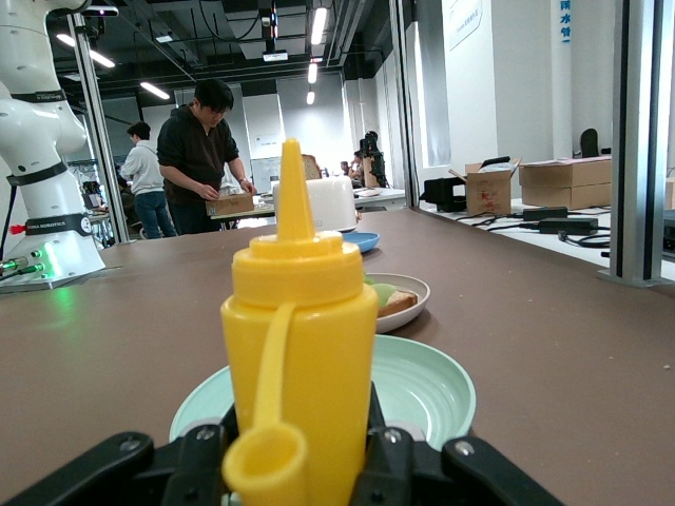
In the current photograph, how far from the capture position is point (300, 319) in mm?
93

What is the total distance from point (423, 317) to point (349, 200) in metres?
0.73

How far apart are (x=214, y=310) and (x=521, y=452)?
453 mm

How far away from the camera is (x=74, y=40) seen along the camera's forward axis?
4.831 ft

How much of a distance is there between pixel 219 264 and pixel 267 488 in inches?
35.27

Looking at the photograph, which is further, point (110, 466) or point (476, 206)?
point (476, 206)

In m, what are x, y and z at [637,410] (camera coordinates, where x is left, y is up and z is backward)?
(-0.193, -0.101, -0.262)

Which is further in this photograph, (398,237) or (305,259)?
(398,237)

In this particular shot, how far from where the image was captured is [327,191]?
3.730 feet

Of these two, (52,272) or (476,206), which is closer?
(52,272)

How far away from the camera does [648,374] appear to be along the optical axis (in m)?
0.30

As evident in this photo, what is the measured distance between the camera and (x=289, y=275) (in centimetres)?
9.4

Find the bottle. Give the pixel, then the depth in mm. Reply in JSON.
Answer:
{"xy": [300, 368], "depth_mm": 95}

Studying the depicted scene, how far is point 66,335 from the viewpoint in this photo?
1.788 feet

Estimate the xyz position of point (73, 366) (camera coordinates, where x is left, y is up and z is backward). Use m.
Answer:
(0.289, -0.121, -0.437)

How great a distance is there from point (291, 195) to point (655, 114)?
521 mm

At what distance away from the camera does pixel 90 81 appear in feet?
4.96

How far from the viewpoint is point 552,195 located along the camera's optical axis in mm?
1286
